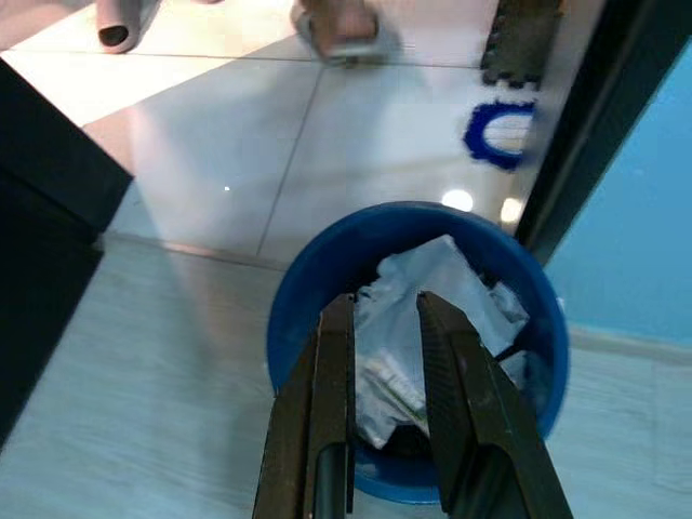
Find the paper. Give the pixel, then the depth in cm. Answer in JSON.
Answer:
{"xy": [433, 271], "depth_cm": 47.4}

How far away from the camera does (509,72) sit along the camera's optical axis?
83.2cm

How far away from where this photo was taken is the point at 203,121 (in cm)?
94.6

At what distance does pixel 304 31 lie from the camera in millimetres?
978

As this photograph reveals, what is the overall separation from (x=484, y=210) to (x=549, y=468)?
722 millimetres

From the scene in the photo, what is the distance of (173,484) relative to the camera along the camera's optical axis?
0.668m

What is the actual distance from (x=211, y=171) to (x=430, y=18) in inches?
22.47

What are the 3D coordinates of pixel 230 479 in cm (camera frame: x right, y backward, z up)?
(-17.3, -65.5, -33.3)

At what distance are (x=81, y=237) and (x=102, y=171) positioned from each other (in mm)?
134

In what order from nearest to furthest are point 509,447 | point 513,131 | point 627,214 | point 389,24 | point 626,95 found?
point 509,447 < point 626,95 < point 627,214 < point 513,131 < point 389,24

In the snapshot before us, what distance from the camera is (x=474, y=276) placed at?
1.485ft

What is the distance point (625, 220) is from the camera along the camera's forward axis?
1.114 ft

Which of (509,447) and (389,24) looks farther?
(389,24)

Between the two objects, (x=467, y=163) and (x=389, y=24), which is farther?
(x=389, y=24)

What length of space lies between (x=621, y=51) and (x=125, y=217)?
892 mm

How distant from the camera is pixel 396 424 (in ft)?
1.704

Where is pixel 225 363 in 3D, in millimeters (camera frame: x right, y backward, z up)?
(-203, -736, -180)

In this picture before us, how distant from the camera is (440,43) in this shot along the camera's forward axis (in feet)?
2.990
